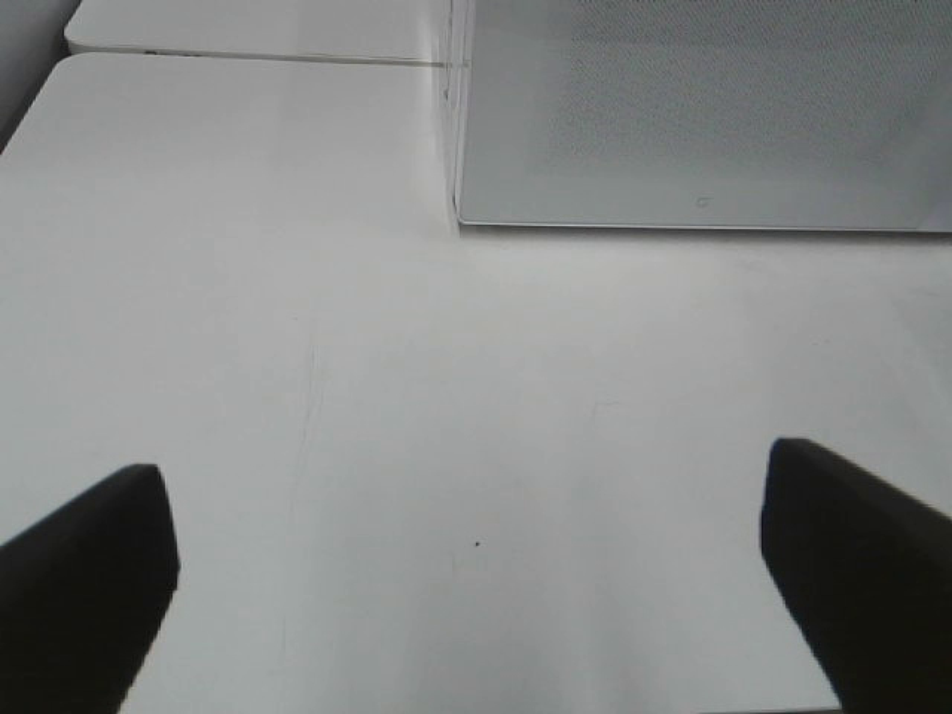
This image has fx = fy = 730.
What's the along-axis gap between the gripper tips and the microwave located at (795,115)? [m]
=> 0.322 metres
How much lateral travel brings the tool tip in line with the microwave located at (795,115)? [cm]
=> Right: 18.4 centimetres
